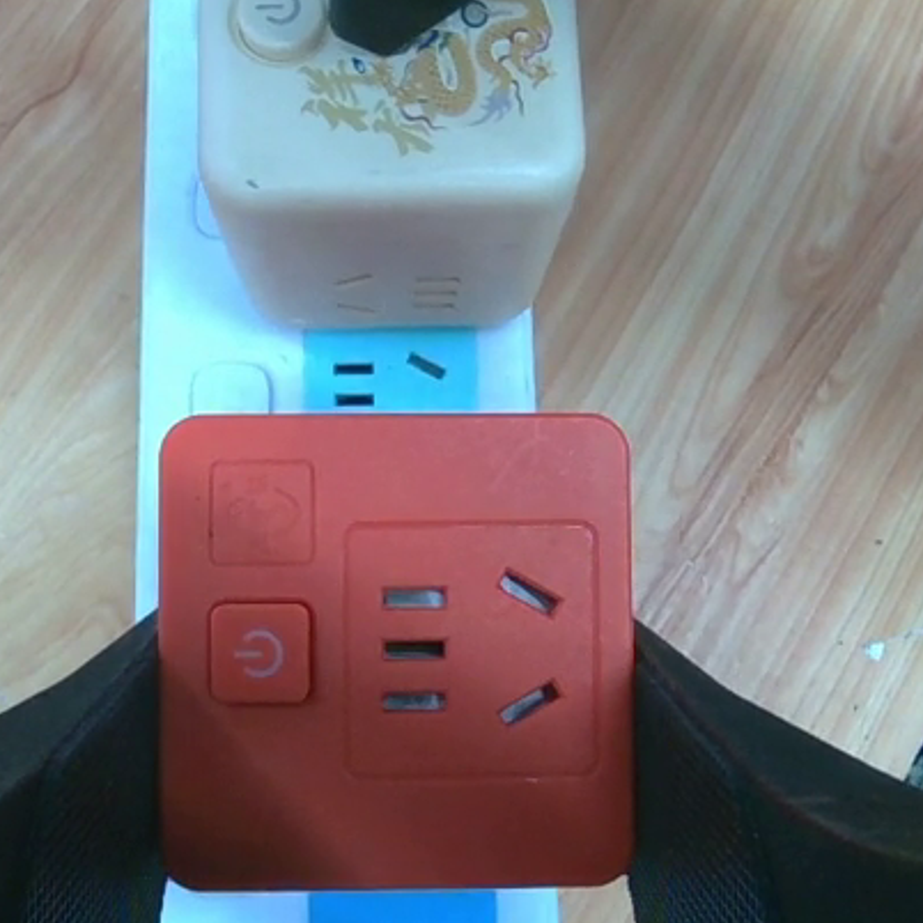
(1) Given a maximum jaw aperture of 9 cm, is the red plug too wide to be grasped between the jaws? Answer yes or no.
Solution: no
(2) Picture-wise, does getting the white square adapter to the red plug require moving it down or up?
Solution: down
